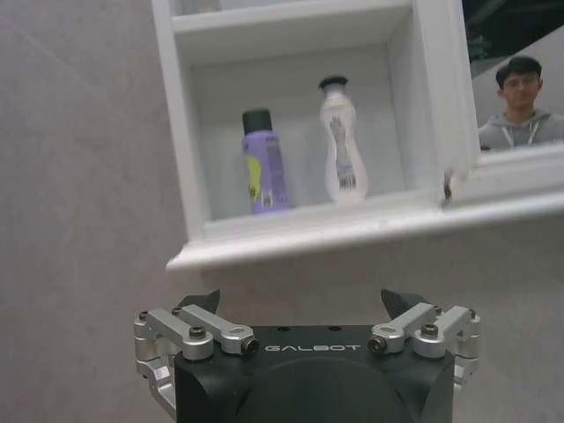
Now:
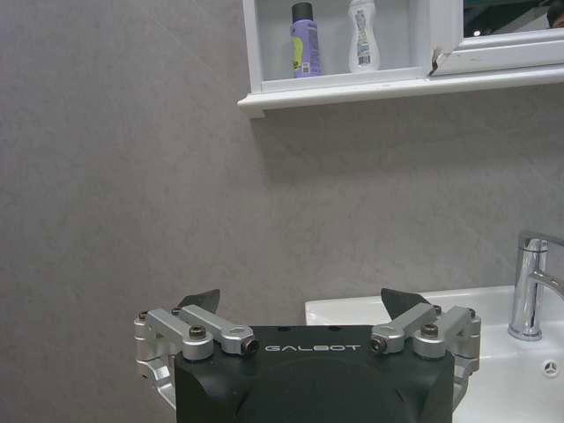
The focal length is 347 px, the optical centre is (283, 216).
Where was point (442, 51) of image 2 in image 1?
[456, 173]
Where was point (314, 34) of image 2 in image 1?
[275, 151]
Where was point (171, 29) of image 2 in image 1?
[80, 141]
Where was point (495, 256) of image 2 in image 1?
[537, 408]
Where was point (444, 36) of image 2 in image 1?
[457, 153]
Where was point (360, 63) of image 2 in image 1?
[343, 186]
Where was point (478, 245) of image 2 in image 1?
[513, 396]
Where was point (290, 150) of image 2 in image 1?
[253, 292]
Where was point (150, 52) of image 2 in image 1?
[51, 173]
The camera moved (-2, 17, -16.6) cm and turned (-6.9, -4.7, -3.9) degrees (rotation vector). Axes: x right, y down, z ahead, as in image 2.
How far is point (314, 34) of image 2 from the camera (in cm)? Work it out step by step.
Same point in image 1: (275, 151)
Lens distortion: small
Corrected for the turn = (275, 151) rotated by (6.9, 4.7, 3.9) degrees = (310, 107)
Disparity in y = 107 - 34 = 73 px
Pixels from centre = 107 - 216 = -109 px
Depth = (focal length · move down - pixels from centre · move ahead) / disparity = (347 · 17 - (-109) · (-16.6)) / 73 = (5899 - 1809.4) / 73 = 4089.6 / 73 = 56.0 cm
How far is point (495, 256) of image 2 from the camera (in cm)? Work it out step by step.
Same point in image 1: (537, 408)
Lens distortion: small
Corrected for the turn = (537, 408) rotated by (6.9, 4.7, 3.9) degrees = (553, 384)
Disparity in y = 384 - 256 = 128 px
Pixels from centre = 384 - 216 = 168 px
Depth = (focal length · move down - pixels from centre · move ahead) / disparity = (347 · 17 - 168 · (-16.6)) / 128 = (5899 - (-2788.8)) / 128 = 8687.8 / 128 = 67.9 cm
